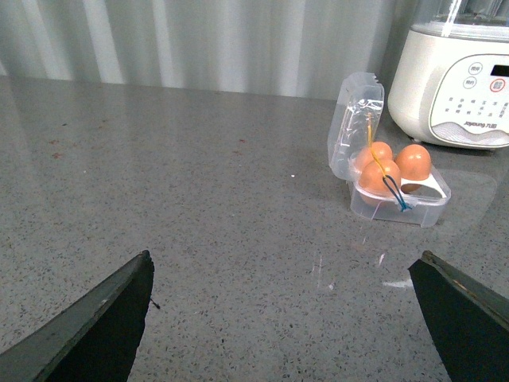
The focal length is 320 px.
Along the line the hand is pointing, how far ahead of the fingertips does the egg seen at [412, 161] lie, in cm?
Approximately 24.9 cm.

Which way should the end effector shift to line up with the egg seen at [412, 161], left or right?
Easy: right.

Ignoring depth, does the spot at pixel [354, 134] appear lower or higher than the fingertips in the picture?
The spot at pixel [354, 134] is higher in the picture.

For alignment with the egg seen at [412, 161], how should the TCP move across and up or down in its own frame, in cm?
It's 17.0 cm right and 7.4 cm down.

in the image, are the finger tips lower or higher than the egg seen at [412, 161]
In the image, the finger tips appear lower than the egg seen at [412, 161].

